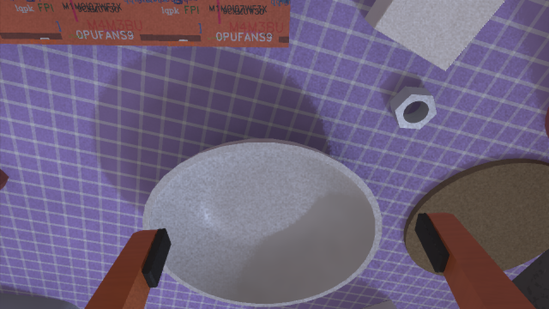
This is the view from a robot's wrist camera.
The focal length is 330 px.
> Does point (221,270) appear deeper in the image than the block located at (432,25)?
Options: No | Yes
Yes
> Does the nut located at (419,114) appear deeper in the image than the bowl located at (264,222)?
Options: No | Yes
No
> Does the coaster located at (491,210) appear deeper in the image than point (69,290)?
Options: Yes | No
No
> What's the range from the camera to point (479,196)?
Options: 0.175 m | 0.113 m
0.175 m
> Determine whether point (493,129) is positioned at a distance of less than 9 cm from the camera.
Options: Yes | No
No
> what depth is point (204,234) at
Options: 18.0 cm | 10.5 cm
18.0 cm
